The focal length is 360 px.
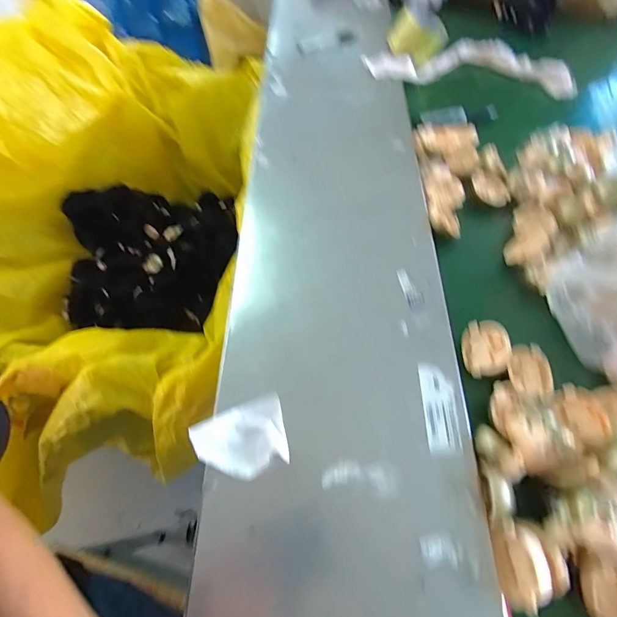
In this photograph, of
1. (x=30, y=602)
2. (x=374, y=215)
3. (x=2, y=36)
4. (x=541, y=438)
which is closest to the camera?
(x=30, y=602)

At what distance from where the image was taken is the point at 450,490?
313mm

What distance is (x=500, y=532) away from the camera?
294mm

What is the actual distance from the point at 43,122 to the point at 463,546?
0.849 m

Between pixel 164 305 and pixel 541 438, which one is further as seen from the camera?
pixel 164 305

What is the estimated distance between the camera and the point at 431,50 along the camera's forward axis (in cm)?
66.5

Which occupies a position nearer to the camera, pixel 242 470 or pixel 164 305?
pixel 242 470

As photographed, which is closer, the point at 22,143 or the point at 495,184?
the point at 495,184

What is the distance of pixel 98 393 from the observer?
1.691 feet

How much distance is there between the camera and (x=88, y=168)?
72.1 centimetres

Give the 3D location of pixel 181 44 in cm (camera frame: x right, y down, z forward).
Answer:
(-49.9, -103.3, 142.5)

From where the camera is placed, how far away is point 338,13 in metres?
0.790

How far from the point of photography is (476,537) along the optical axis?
29.5 centimetres

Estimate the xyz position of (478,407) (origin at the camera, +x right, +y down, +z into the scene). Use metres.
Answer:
(0.169, 0.099, 0.362)

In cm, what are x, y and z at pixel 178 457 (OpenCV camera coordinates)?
(-19.4, 22.3, 54.2)

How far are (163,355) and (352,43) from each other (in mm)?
642

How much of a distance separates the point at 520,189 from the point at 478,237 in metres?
0.104

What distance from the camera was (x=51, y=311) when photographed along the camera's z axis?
0.691 m

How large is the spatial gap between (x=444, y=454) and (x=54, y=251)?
839mm

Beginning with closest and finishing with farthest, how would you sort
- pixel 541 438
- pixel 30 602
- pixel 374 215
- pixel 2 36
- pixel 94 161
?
pixel 30 602 → pixel 541 438 → pixel 374 215 → pixel 2 36 → pixel 94 161

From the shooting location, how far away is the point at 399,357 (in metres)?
0.385

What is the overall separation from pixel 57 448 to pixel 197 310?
319 millimetres

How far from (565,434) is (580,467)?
27 mm
